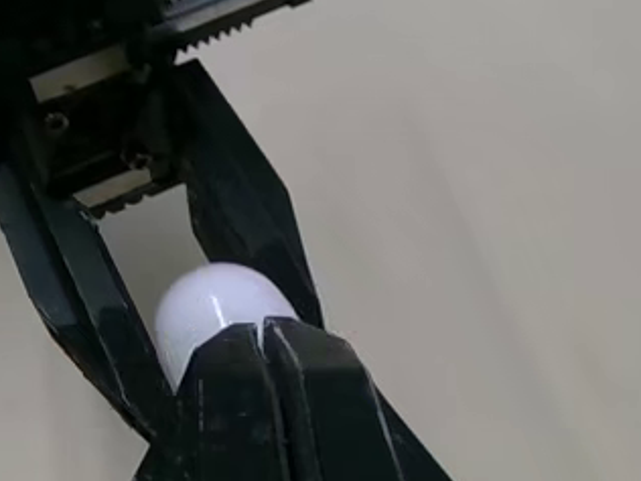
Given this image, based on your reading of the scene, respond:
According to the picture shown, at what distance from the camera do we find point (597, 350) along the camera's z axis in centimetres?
25.7

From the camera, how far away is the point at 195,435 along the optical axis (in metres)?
0.07

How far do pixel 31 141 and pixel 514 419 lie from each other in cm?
16.4

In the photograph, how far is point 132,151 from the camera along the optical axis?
0.536 ft

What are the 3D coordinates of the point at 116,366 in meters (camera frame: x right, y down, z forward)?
(-0.033, 0.021, 0.126)

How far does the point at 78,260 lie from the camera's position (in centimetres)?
13.5

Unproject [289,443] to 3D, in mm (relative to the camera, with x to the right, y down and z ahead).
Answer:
(-3, 18, 70)

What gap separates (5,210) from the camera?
14.0 centimetres

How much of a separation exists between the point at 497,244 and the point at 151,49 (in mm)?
160

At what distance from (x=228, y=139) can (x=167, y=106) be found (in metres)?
0.01

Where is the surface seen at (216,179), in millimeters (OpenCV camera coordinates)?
(-21, -12, 158)

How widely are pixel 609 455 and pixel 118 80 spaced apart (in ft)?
0.58

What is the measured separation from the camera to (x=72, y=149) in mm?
154

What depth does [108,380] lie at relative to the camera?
12.5 cm

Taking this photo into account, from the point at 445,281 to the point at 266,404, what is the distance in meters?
0.20

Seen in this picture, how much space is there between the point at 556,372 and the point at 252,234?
13.7 cm

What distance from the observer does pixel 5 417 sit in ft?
0.74

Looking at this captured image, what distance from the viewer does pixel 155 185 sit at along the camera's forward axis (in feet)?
0.56
